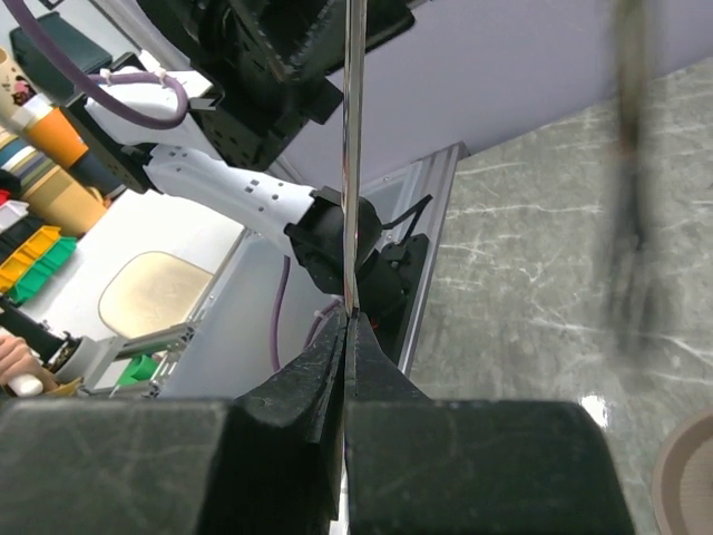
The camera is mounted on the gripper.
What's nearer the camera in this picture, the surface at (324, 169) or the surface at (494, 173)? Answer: The surface at (494, 173).
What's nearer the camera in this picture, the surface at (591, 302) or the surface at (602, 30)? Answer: The surface at (591, 302).
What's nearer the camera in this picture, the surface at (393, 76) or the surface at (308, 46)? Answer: The surface at (308, 46).
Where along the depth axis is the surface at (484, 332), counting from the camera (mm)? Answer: The camera is 403 millimetres from the surface at (484, 332).
